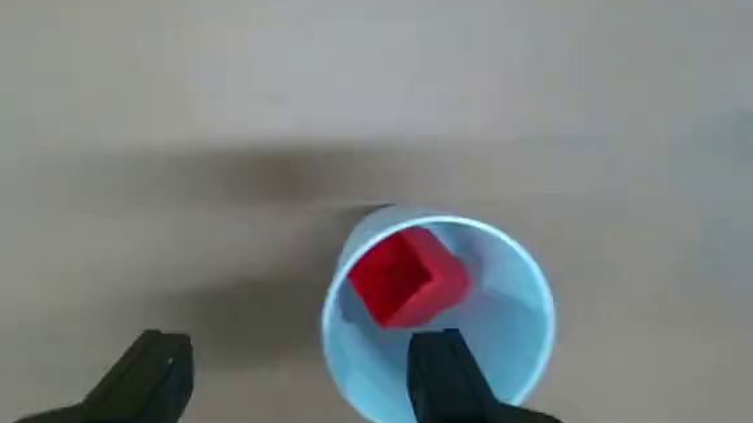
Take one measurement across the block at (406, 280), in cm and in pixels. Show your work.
Real span ≈ 4.3 cm
Endpoints: (366, 307), (450, 251)
Apparent span = √((450 - 366)² + (307 - 251)²) = 101 px
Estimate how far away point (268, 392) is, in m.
0.253
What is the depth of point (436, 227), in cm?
24.1
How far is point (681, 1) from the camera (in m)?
0.240
